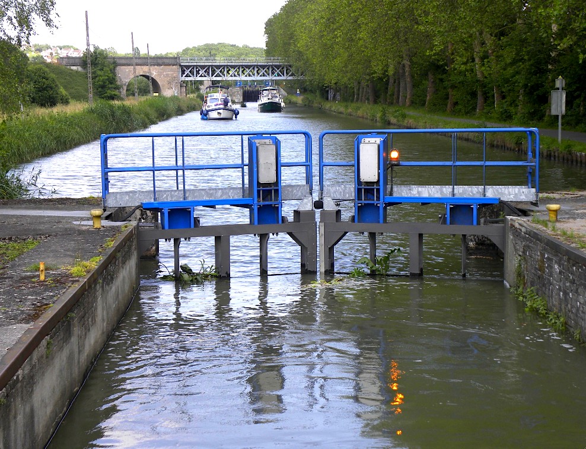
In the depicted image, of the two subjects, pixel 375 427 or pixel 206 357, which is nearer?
pixel 375 427

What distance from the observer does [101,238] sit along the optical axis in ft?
34.3

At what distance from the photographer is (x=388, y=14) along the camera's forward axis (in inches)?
1652

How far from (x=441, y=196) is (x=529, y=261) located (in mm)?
2935

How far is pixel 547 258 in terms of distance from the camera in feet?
31.3

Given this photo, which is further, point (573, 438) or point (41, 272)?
point (41, 272)

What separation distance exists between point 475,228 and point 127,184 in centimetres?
1348

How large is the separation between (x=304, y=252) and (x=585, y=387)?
5.70m

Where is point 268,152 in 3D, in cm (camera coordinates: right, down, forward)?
(-36, -107, 1208)

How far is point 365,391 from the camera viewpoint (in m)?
7.60

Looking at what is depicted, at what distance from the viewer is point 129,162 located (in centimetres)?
2955

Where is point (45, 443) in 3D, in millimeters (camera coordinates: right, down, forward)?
(-1913, 1691, 6324)

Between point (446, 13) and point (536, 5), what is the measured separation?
647 centimetres

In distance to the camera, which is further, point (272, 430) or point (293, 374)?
point (293, 374)

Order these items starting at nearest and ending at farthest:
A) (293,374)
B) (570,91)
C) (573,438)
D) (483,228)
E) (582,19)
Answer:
(573,438), (293,374), (483,228), (582,19), (570,91)

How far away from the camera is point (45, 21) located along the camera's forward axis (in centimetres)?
2159

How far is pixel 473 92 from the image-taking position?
48062 mm

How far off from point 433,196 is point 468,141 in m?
25.1

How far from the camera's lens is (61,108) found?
144ft

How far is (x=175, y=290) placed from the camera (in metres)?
11.6

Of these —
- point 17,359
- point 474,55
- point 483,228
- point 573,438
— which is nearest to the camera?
point 17,359

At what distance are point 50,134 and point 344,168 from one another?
12200 mm

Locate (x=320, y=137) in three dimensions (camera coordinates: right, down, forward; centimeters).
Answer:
(42, -133, 1249)
